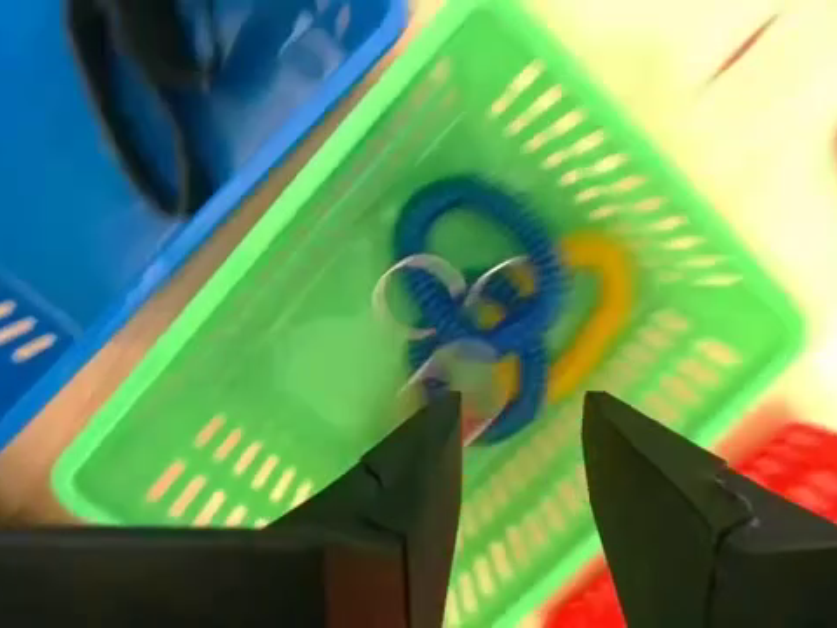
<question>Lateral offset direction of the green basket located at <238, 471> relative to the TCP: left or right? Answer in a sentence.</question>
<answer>The side of the gripper that the green basket located at <238, 471> is on is the left.</answer>
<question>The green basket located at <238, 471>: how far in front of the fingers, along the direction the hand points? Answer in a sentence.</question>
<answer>The green basket located at <238, 471> lies ahead of the gripper tips, along the gripper axis, by 4.8 cm.</answer>
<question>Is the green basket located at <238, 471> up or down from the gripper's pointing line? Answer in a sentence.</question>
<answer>In the gripper's frame, the vertical direction toward the green basket located at <238, 471> is down.</answer>
